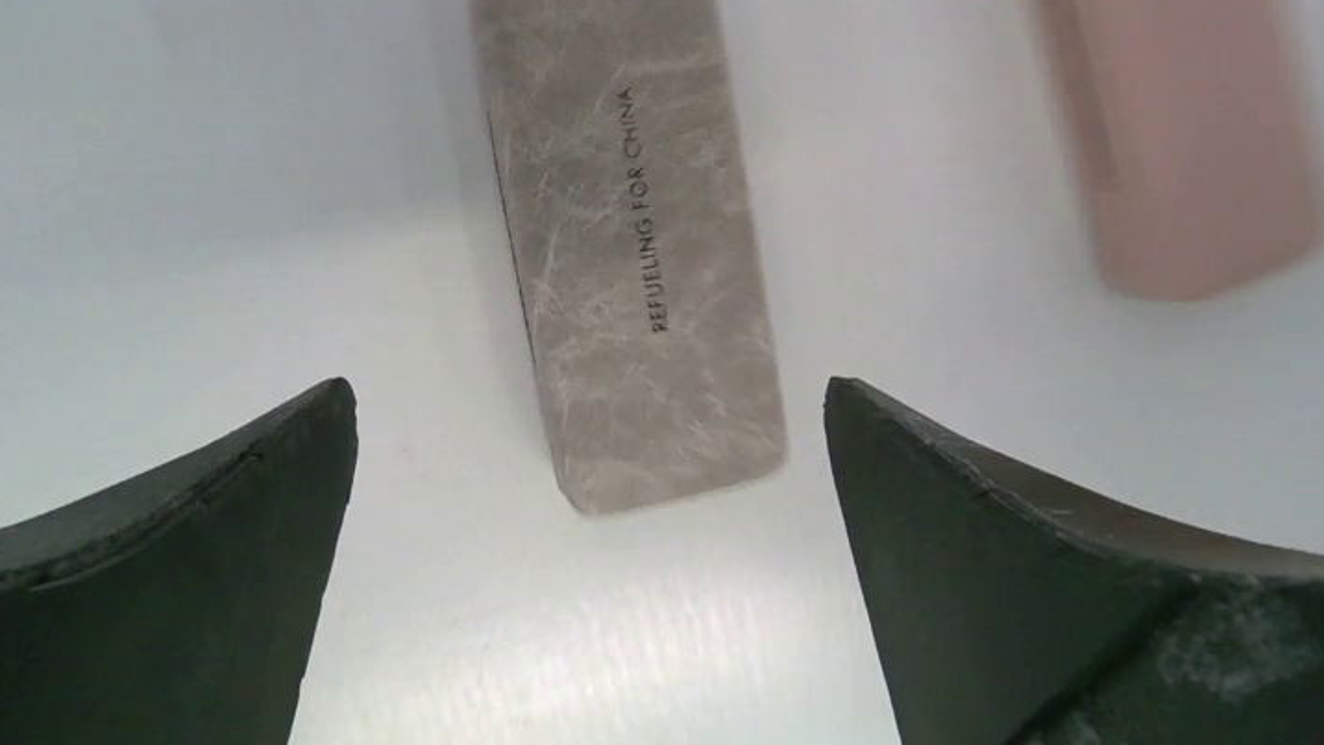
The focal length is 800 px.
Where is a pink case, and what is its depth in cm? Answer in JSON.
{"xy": [1171, 63], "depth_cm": 25.0}
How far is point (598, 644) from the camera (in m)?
0.252
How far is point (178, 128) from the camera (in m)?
0.222
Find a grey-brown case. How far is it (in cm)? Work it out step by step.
Position in the image: (627, 211)
Edge pixels: (510, 234), (746, 188)
Span in the image = √((746 − 510)² + (234 − 188)²) = 240 px
Physical span ≈ 6.6 cm
Depth = focal length × physical span / span in the image = 800 × 6.6 / 240 = 22.0 cm
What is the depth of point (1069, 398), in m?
0.278
